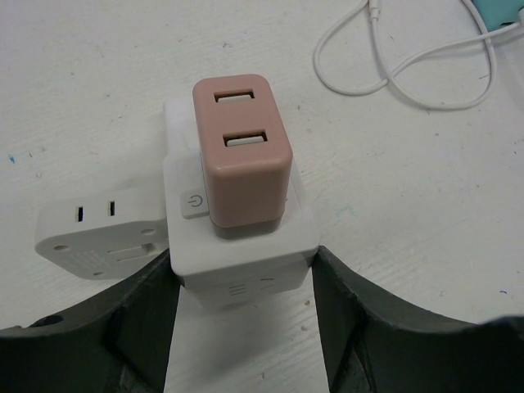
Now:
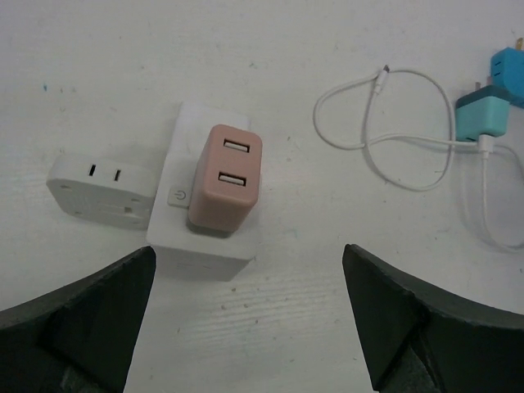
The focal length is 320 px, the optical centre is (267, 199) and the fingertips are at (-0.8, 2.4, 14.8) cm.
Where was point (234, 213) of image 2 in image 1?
[268, 188]
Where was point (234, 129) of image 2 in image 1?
[223, 78]
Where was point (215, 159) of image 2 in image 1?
[212, 122]
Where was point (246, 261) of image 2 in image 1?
[313, 251]
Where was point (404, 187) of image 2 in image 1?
[452, 110]
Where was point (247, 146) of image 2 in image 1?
[249, 92]
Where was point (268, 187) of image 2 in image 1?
[298, 170]
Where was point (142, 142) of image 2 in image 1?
[138, 172]
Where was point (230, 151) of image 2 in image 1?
[228, 106]
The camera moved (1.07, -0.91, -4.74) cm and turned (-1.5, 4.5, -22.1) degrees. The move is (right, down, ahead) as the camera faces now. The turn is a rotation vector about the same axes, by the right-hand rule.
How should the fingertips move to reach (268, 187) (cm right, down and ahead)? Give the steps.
Match in image 1: (298, 170)
Lens distortion: small
With the camera's turn undone = (298, 170) rotated by (1.5, -4.5, 22.1) degrees = (284, 171)
Parallax in x = 284 - 268 = 16 px
Pixels from centre = 284 - 267 = 17 px
Depth = (focal length * move right - pixels from centre * move ahead) / parallax = (320 * 1.07 - 17 * (-4.74)) / 16 = (342.4 - (-80.58)) / 16 = 422.98 / 16 = 26.4 cm
Right of the camera = (x - centre x) * depth / focal length = (268 - 267) * 26.4 / 320 = 0.1 cm
Down from the camera = (y - centre y) * depth / focal length = (187 - 199) * 26.4 / 320 = -1.0 cm
From the fingertips = (right, down, depth) - fingertips = (0.1, -1.0, 26.4) - (-0.8, 2.4, 14.8) = (0.9, -3.4, 11.6) cm
Between the fingers? no
